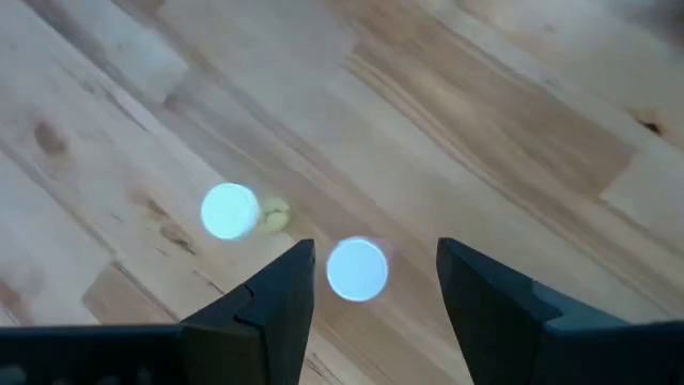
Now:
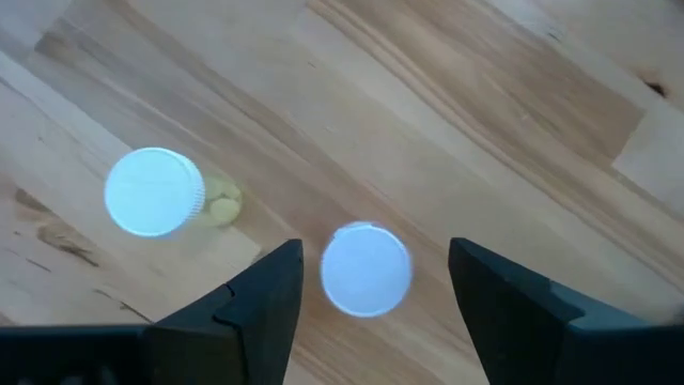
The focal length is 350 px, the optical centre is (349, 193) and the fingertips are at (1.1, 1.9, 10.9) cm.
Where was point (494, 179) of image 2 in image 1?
[490, 205]
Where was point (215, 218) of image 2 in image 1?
[270, 226]
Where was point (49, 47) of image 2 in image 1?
[170, 103]
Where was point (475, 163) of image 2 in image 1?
[473, 190]
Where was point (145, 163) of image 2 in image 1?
[225, 193]
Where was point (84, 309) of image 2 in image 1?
[185, 284]
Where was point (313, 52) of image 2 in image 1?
[347, 103]
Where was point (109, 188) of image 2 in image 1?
[204, 207]
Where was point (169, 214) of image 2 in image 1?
[237, 225]
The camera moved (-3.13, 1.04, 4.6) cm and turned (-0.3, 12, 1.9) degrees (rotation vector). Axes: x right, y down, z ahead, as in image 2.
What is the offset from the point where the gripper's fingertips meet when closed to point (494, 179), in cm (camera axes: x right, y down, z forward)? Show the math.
Same point in image 1: (490, 205)
Lens distortion: small
Corrected for the turn = (490, 205) rotated by (0.3, -12, -1.9) degrees = (411, 199)
Shift in x = 411 - 494 = -83 px
Pixels from centre = 411 - 349 = 62 px
Depth = (focal length · move right - pixels from centre · move ahead) / shift = (350 · (-3.13) - 62 · 4.6) / (-83) = (-1095.5 - 285.2) / (-83) = -1380.7 / (-83) = 16.6 cm
Right of the camera = (x - centre x) · depth / focal length = (494 - 349) · 16.6 / 350 = 6.9 cm
Down from the camera = (y - centre y) · depth / focal length = (179 - 193) · 16.6 / 350 = -0.7 cm
From the fingertips = (right, down, depth) - fingertips = (6.9, -0.7, 16.6) - (1.1, 1.9, 10.9) = (5.8, -2.6, 5.7) cm
If I closed now, would that point be between the fingertips? no
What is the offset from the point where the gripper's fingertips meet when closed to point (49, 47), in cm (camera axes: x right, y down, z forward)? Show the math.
Same point in image 1: (170, 103)
Lens distortion: small
Corrected for the turn = (170, 103) rotated by (0.3, -12, -1.9) degrees = (61, 96)
Shift in y = 96 - 47 = 49 px
Pixels from centre = 96 - 193 = -97 px
Depth = (focal length · move down - pixels from centre · move ahead) / shift = (350 · 1.04 - (-97) · 4.6) / 49 = (364 - (-446.2)) / 49 = 810.2 / 49 = 16.5 cm
Right of the camera ≈ -14.4 cm
Down from the camera ≈ -7.0 cm
From the fingertips = (right, down, depth) - fingertips = (-14.4, -7.0, 16.5) - (1.1, 1.9, 10.9) = (-15.5, -8.9, 5.6) cm
If I closed now, would that point be between the fingertips? no
